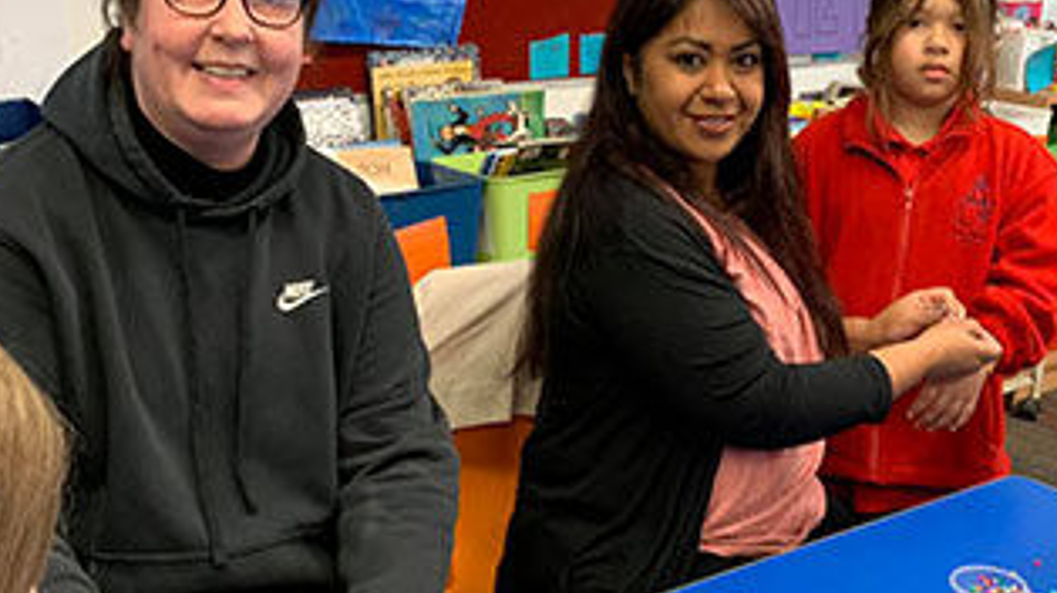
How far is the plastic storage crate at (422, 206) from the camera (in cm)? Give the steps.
Edge pixels: (380, 203), (484, 203)
Real size ~ 18.9 cm
Size in pixels = 484 - 380 = 104 px
Focal length ~ 1440 px
Depth = focal length * real size / size in pixels = 1440 * 18.9 / 104 = 261.7 cm
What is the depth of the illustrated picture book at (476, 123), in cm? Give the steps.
Edge pixels: (410, 132), (544, 112)
Real size ~ 27.4 cm
Size in pixels = sqrt((544 - 410)**2 + (132 - 112)**2) = 135 px
Depth = focal length * real size / size in pixels = 1440 * 27.4 / 135 = 292.3 cm
